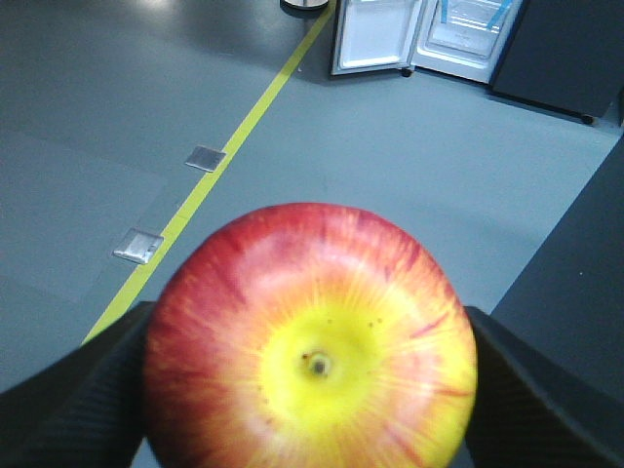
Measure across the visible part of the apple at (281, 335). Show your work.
True size ≈ 7.0 cm
Edge pixels: (147, 335), (472, 335)
Size in the image = 472 − 147 = 325 px
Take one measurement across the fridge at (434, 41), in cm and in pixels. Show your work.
True size ≈ 75.2 cm
Edge pixels: (334, 41), (505, 41)
Size in the image = 505 − 334 = 171 px
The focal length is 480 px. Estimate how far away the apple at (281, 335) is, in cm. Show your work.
Distance from the camera = focal length × true size / size in the image = 480 × 7.0 / 325 = 10.3 cm
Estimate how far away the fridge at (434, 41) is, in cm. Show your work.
Distance from the camera = focal length × true size / size in the image = 480 × 75.2 / 171 = 211.1 cm
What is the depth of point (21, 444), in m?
0.065
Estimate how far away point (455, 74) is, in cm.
227.7
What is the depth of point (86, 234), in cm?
158.5
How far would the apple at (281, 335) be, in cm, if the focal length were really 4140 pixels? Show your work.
Distance from the camera = focal length × true size / size in the image = 4140 × 7.0 / 325 = 89.2 cm
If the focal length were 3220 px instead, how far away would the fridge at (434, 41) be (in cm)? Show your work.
Distance from the camera = focal length × true size / size in the image = 3220 × 75.2 / 171 = 1416.0 cm
